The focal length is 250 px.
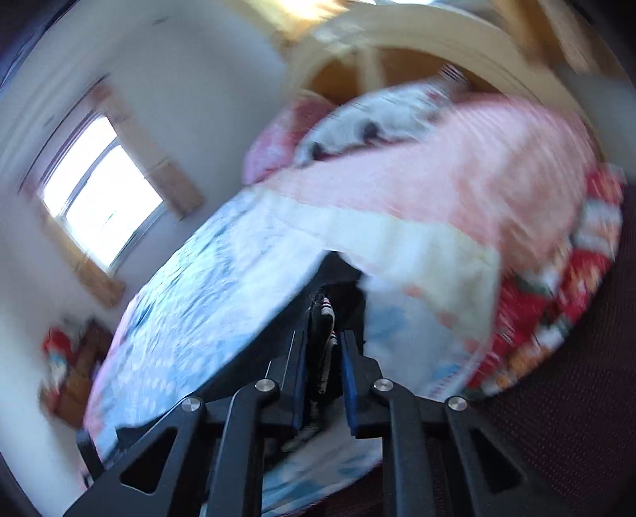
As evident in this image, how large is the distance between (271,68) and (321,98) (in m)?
0.53

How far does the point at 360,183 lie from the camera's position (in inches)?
17.66

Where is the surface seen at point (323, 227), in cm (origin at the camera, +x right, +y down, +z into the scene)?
(0.9, -5.0, 39.2)

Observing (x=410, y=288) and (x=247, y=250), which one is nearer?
(x=410, y=288)

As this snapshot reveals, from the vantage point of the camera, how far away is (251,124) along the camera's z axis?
2082 mm

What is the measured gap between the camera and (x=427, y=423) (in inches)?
2.26

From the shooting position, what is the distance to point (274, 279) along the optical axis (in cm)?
37.0

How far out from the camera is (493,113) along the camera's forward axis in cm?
32.7

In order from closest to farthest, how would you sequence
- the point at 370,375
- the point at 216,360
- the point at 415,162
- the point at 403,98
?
the point at 370,375 < the point at 216,360 < the point at 415,162 < the point at 403,98

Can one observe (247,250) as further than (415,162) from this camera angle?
Yes

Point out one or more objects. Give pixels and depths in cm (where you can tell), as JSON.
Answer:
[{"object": "pants", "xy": [337, 278]}, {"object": "pink blanket", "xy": [457, 167], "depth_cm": 25.6}, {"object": "window", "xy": [98, 191]}]

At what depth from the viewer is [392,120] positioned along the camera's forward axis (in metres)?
0.48

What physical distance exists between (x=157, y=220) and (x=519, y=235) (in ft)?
8.37

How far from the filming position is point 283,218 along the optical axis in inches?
23.64

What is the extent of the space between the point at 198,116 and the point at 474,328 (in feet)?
8.37

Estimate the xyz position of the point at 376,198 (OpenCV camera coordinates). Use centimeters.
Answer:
(8.4, -8.7, 33.9)

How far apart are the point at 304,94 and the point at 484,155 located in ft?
4.28

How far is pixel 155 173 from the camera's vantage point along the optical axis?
68.89 inches
